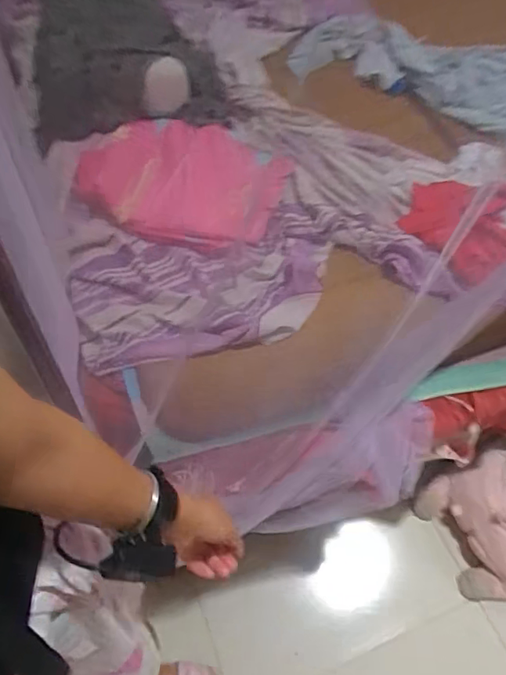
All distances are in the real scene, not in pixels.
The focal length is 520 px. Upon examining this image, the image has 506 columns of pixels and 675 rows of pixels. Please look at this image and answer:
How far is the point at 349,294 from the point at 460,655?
850mm

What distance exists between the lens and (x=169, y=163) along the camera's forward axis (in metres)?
1.146

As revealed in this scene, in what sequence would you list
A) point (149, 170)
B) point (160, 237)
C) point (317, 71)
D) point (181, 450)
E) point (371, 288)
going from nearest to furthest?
point (181, 450)
point (371, 288)
point (160, 237)
point (149, 170)
point (317, 71)

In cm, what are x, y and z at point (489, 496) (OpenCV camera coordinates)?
(53.1, 35.7, 115.5)

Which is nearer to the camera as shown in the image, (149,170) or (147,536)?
(147,536)

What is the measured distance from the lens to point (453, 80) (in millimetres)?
1326

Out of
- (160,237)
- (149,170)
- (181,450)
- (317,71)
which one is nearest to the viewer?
(181,450)

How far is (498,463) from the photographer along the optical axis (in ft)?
3.825

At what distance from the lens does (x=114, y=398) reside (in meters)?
0.884

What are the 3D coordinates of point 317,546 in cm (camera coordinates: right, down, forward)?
(15.3, 49.8, 122.3)

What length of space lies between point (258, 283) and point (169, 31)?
72.7cm

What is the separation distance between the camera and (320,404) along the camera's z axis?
860mm

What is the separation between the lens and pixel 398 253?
101.4cm

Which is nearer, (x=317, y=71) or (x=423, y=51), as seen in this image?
(x=423, y=51)

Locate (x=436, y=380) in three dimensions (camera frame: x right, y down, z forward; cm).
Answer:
(32.0, 7.4, 89.7)

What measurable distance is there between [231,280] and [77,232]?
1.143 ft

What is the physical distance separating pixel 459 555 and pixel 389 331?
640 millimetres

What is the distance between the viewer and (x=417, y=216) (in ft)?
3.501

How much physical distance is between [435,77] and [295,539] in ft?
3.943

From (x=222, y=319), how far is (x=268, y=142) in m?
0.580

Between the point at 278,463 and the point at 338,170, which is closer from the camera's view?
the point at 278,463

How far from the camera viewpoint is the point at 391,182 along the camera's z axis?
1180 mm

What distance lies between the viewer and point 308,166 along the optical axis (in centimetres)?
123.2
